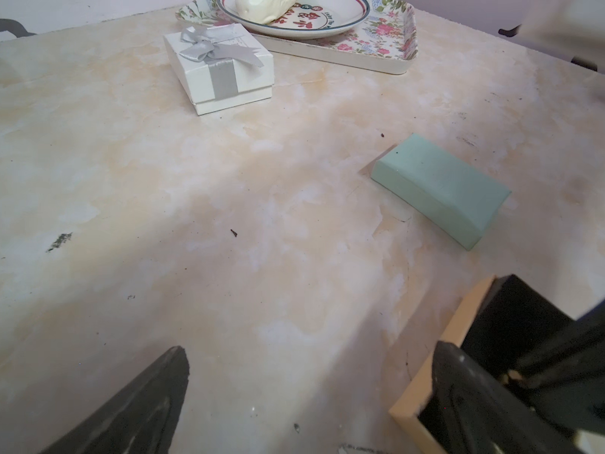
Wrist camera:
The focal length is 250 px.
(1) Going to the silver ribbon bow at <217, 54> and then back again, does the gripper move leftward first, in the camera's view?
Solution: yes
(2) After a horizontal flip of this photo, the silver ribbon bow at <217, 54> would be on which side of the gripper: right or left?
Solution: right
